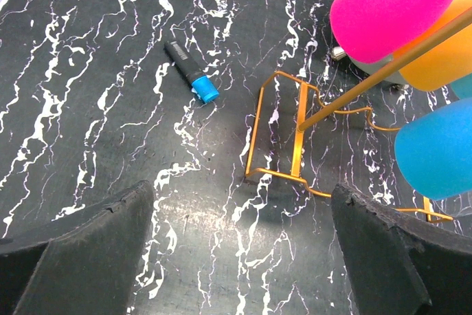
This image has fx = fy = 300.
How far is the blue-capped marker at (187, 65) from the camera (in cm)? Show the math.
Actual span ≈ 10.7 cm
Opposite edges: (169, 41), (213, 100)
Apparent span = √((213 − 169)² + (100 − 41)²) = 74 px
Distance from the camera = focal length × actual span ÷ apparent span = 300 × 10.7 ÷ 74 = 43.4 cm
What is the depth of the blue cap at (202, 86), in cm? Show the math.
Actual span ≈ 3.7 cm
Opposite edges: (197, 79), (213, 100)
Apparent span = √((213 − 197)² + (100 − 79)²) = 26 px
Distance from the camera = focal length × actual span ÷ apparent span = 300 × 3.7 ÷ 26 = 42.7 cm
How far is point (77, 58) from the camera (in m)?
0.38
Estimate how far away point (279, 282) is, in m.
0.38
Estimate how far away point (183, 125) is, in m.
0.41
